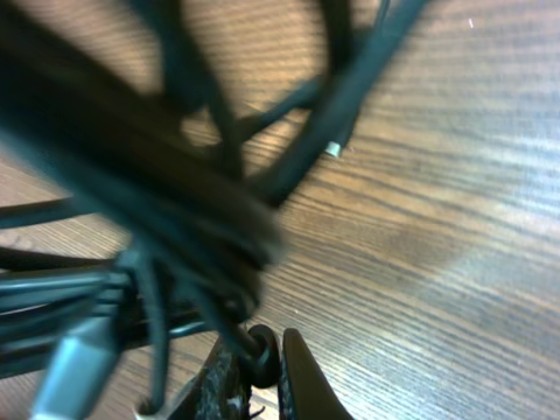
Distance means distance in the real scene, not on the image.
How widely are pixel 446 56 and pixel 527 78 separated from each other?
3.9 cm

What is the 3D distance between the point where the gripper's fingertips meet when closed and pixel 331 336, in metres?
0.13

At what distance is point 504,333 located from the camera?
171 millimetres

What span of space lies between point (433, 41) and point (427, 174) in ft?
0.23

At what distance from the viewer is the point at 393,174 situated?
0.20 metres

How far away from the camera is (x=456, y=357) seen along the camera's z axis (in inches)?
7.11

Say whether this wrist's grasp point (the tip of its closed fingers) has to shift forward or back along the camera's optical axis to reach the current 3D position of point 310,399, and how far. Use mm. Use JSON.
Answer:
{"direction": "back", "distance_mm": 34}

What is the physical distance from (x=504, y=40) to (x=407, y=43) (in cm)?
4.6

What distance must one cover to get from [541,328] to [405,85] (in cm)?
13.2

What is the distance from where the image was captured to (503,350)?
17.1cm

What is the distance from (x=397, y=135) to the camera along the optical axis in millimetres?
202

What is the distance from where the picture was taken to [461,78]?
0.616 ft

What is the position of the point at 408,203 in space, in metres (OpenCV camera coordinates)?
(0.067, -0.003, 0.196)

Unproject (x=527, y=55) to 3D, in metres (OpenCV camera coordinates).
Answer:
(0.114, -0.071, 0.174)

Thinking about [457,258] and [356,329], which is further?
[356,329]

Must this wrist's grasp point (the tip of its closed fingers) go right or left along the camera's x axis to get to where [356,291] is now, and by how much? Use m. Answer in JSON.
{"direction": "right", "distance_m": 0.043}

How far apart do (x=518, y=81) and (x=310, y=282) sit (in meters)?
0.15

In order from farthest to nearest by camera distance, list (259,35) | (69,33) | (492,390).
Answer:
1. (69,33)
2. (259,35)
3. (492,390)

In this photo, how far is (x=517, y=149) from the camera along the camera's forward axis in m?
0.17

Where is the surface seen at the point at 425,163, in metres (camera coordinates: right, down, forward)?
(0.074, -0.024, 0.194)

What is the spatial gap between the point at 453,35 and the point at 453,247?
107 millimetres

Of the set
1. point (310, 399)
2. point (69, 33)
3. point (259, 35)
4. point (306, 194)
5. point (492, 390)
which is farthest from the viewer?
point (69, 33)

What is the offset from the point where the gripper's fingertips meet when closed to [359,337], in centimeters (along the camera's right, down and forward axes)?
(4.4, 3.5, 11.0)

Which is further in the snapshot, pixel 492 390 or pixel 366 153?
pixel 366 153

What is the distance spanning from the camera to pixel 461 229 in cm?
18.3

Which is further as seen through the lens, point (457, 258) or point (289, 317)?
point (289, 317)

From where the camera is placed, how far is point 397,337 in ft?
0.64
